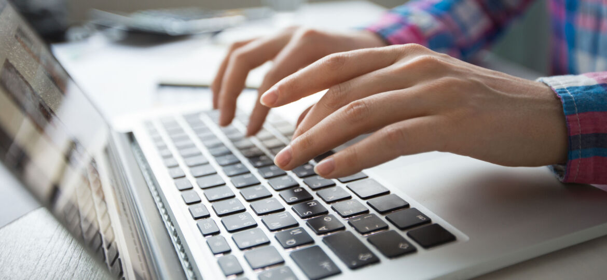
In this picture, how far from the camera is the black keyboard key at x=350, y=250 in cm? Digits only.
21.9
